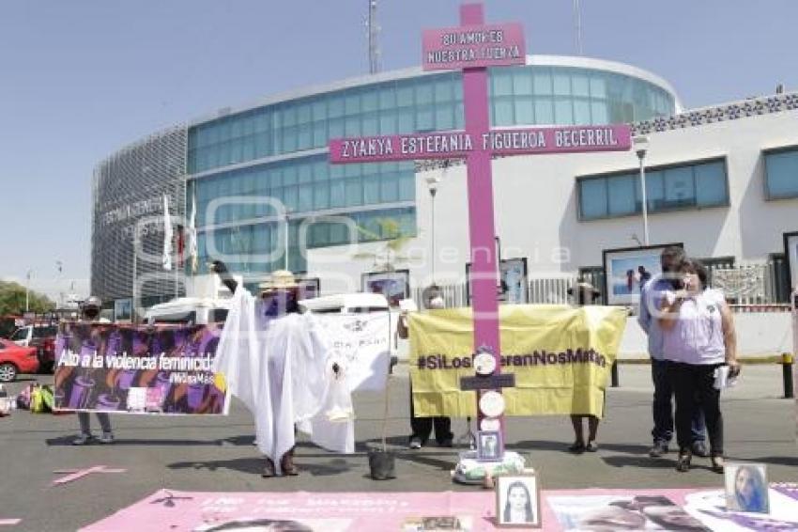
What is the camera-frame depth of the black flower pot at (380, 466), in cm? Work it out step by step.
Opposite edges: (381, 448), (381, 480)
Physical size across the view ≈ 30.3 cm
Size in pixels = 480 − 448 = 32 px
Focal length ≈ 760 px
Depth = focal length × physical size ÷ size in pixels = 760 × 30.3 ÷ 32 = 719.6 cm
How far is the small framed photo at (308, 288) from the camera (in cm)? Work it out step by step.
Opposite edges: (298, 286), (321, 286)
Physical size across the view ≈ 24.9 cm
Size in pixels = 321 − 298 = 23 px
Depth = focal length × physical size ÷ size in pixels = 760 × 24.9 ÷ 23 = 822.8 cm
